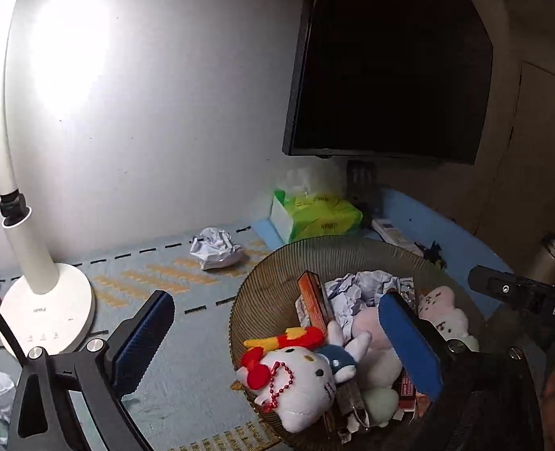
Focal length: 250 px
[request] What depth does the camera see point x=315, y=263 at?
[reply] Approximately 29.4 cm.
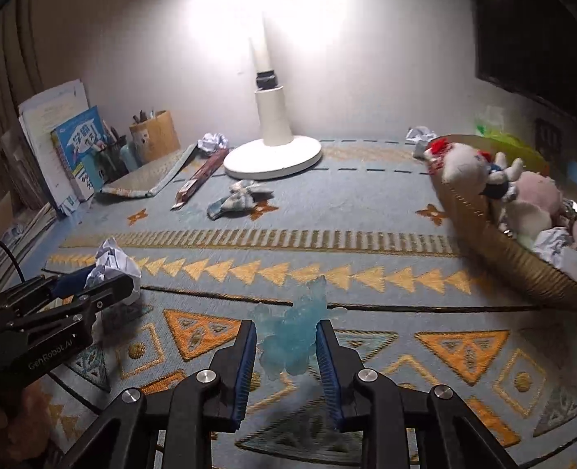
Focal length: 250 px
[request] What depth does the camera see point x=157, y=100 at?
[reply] Approximately 44.9 cm.
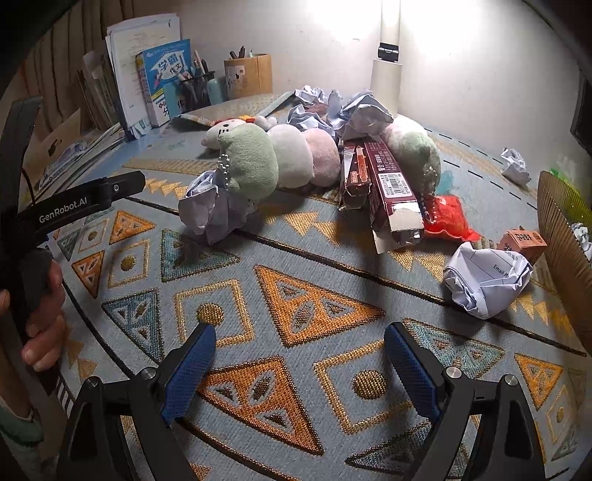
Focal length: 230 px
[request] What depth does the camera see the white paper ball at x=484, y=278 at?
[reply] Approximately 11.7 cm.
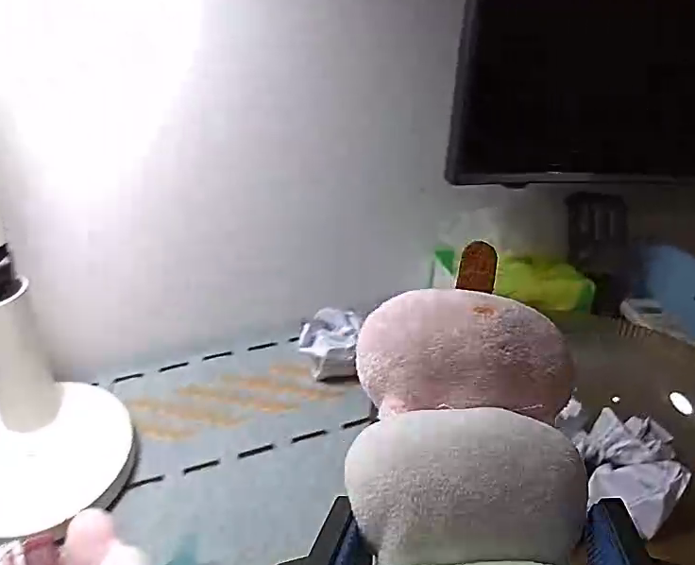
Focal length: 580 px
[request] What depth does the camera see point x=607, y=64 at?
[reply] Approximately 41.5 cm.
